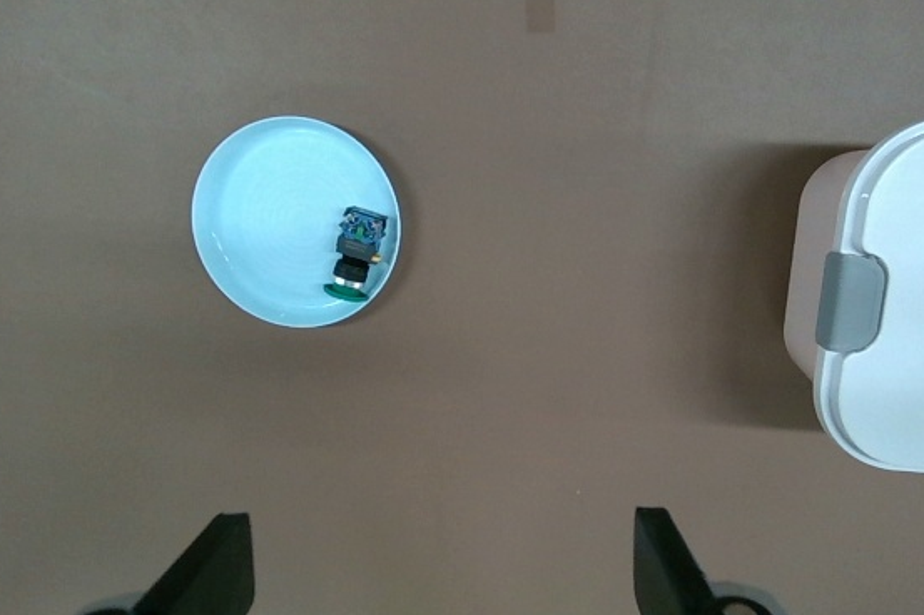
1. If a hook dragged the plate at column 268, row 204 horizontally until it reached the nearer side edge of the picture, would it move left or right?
left
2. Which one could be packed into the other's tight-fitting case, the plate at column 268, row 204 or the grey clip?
the grey clip
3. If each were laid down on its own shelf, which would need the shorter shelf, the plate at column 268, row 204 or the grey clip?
the grey clip
